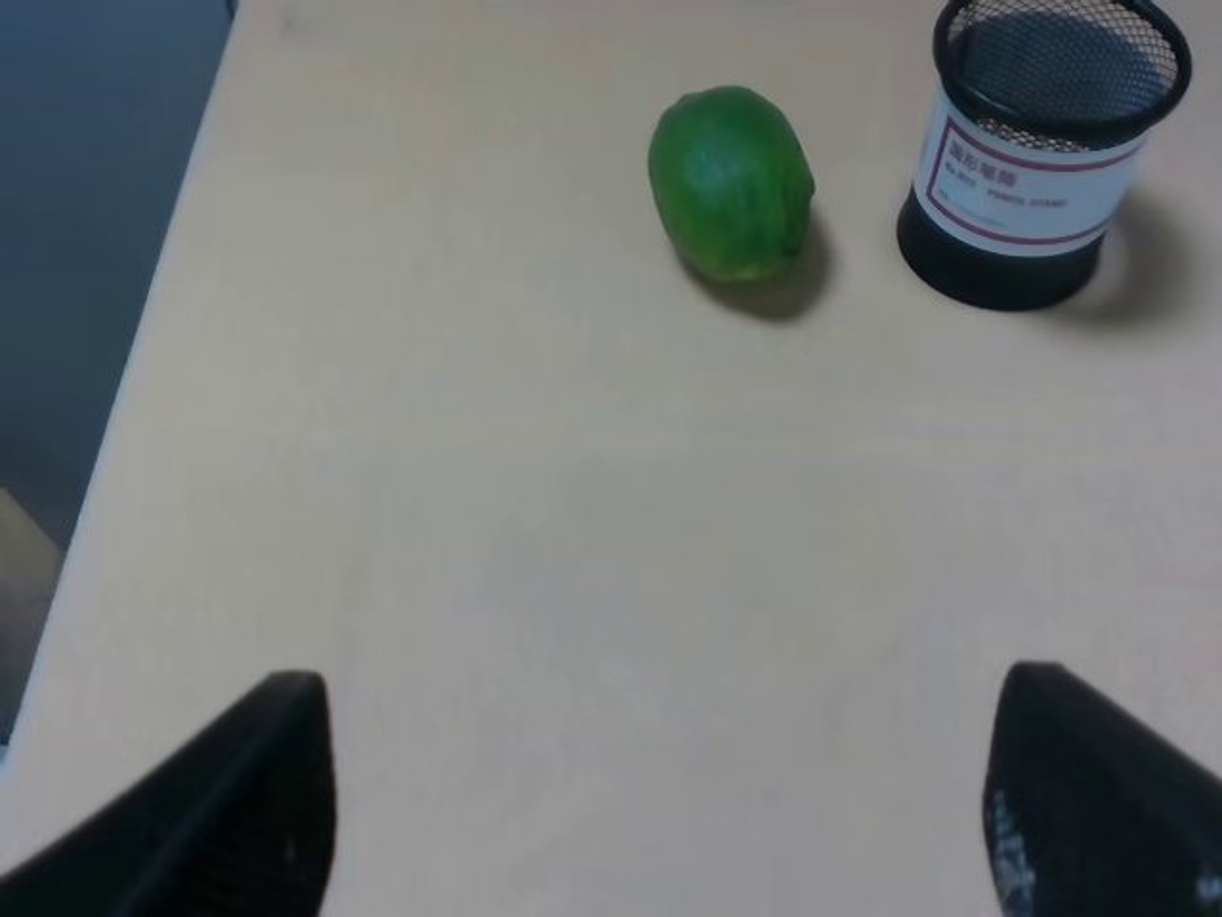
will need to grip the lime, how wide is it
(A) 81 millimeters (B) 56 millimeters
(B)
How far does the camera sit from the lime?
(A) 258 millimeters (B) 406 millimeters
(B)
